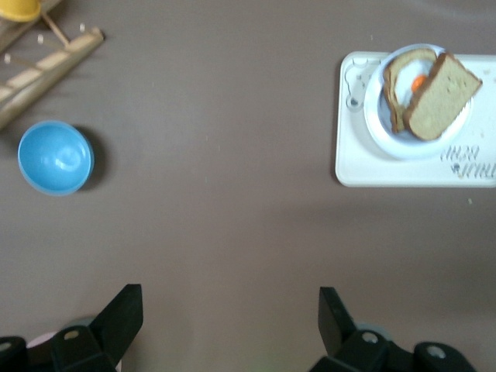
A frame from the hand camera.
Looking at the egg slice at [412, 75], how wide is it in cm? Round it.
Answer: 5 cm
